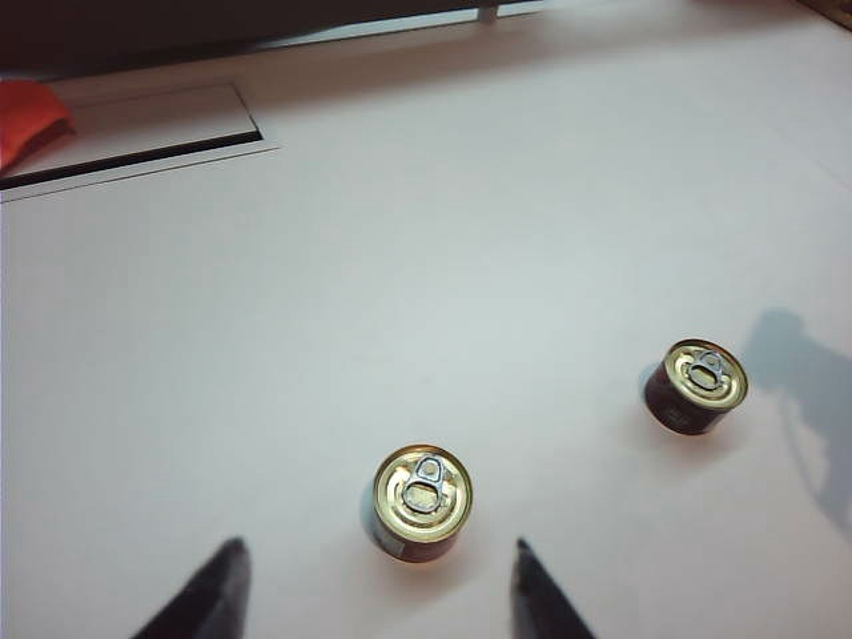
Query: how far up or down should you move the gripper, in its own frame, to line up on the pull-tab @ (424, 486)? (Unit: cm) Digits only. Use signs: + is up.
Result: -15.4
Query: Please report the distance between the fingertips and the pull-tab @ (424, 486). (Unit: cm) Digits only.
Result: 23.2
